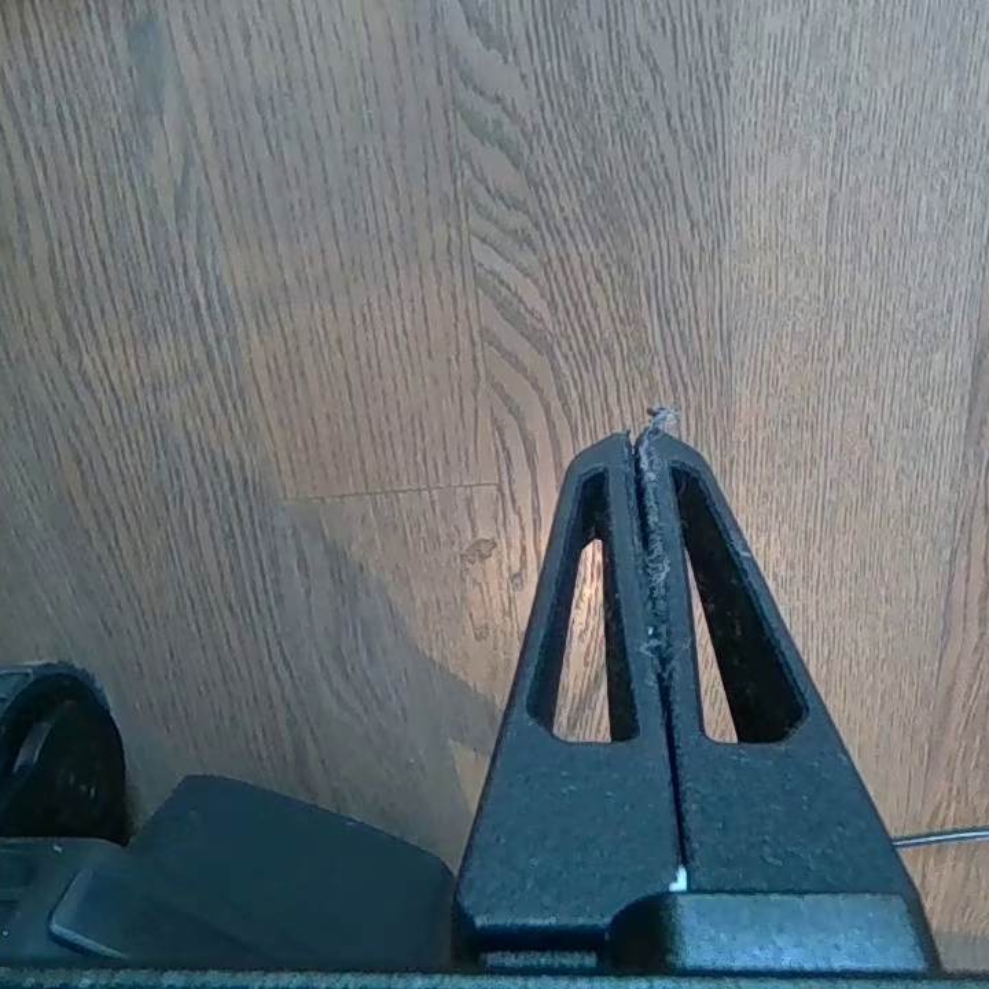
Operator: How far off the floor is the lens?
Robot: The lens's height over the floor is 44.3 centimetres.
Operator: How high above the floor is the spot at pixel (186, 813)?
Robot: The spot at pixel (186, 813) is 7.1 centimetres above the floor.
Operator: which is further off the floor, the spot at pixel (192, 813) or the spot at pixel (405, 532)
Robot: The one that's higher is the spot at pixel (192, 813).
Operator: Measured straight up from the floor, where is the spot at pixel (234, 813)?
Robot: Relative to the floor, the height of the spot at pixel (234, 813) is 6.2 centimetres.
